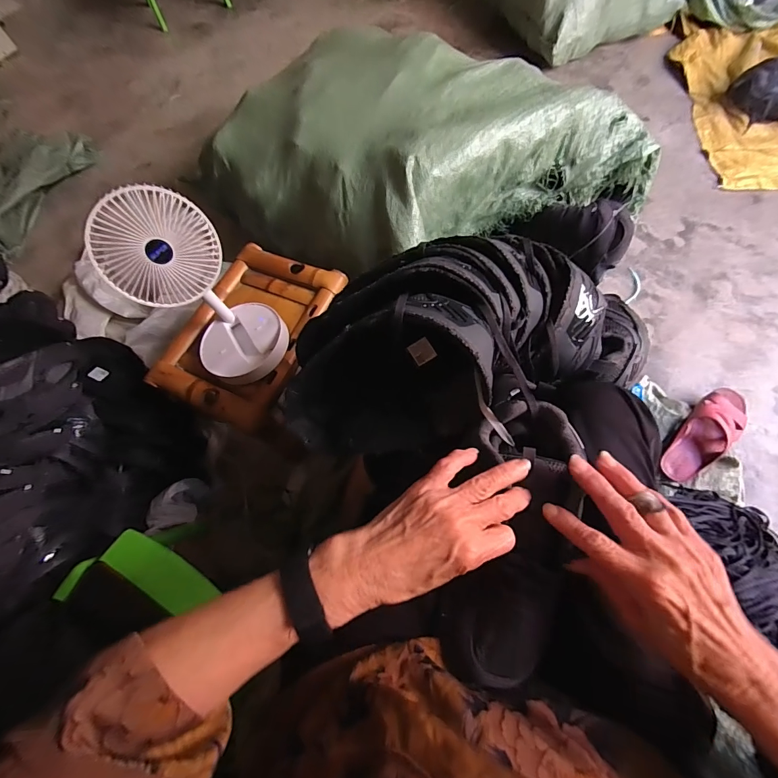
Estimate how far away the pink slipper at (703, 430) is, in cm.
76.9
